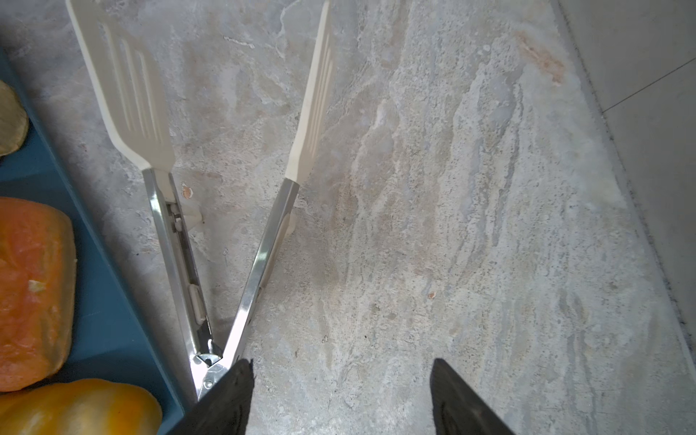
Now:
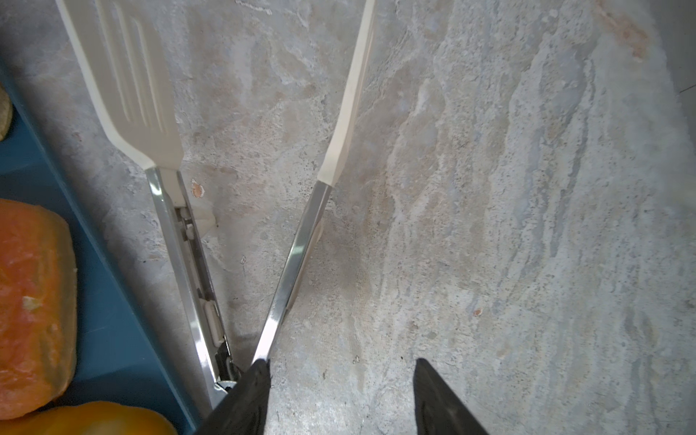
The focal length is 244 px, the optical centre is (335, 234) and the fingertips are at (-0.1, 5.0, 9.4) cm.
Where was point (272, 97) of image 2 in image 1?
[253, 114]
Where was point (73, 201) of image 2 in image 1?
[77, 200]
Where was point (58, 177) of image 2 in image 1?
[65, 180]
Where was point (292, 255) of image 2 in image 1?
[263, 243]
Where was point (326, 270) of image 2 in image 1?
[298, 260]
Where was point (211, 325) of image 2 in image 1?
[195, 305]
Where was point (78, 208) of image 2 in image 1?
[81, 207]
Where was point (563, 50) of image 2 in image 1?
[496, 76]
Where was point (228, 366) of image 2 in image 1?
[208, 342]
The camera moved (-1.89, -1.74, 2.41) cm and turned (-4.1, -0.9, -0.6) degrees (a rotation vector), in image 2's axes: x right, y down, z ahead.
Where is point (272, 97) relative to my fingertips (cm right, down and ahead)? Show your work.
Same point in image 1: (253, 114)
Lens distortion: small
Corrected for the turn = (253, 114) rotated by (4.1, 0.9, 0.6) degrees = (256, 91)
Parallax in x = 256 - 272 = -16 px
Pixels from centre = 256 - 335 = -79 px
Depth = (focal length × move right - pixels from centre × move ahead) / parallax = (244 × (-1.89) - (-79) × 2.41) / (-16) = (-461.16 - (-190.39)) / (-16) = -270.77 / (-16) = 16.9 cm
Right of the camera ≈ -4.4 cm
Down from the camera ≈ -8.9 cm
Offset = (right, down, depth) - fingertips = (-4.4, -8.9, 16.9) - (-0.1, 5.0, 9.4) = (-4.3, -13.9, 7.5) cm
Is that point where the fingertips would close? no
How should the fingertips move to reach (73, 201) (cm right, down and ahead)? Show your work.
Same point in image 1: (77, 200)
Lens distortion: small
Corrected for the turn = (77, 200) rotated by (4.1, 0.9, 0.6) degrees = (82, 180)
Parallax in y = 180 - 201 = -21 px
Pixels from centre = 180 - 234 = -54 px
Depth = (focal length × move down - pixels from centre × move ahead) / parallax = (244 × (-1.74) - (-54) × 2.41) / (-21) = (-424.56 - (-130.14)) / (-21) = -294.42 / (-21) = 14.0 cm
Right of the camera = (x - centre x) × depth / focal length = (73 - 335) × 14.0 / 244 = -15.0 cm
Down from the camera = (y - centre y) × depth / focal length = (201 - 234) × 14.0 / 244 = -1.9 cm
Offset = (right, down, depth) - fingertips = (-15.0, -1.9, 14.0) - (-0.1, 5.0, 9.4) = (-14.9, -6.9, 4.6) cm
Is that point where the fingertips would close? no
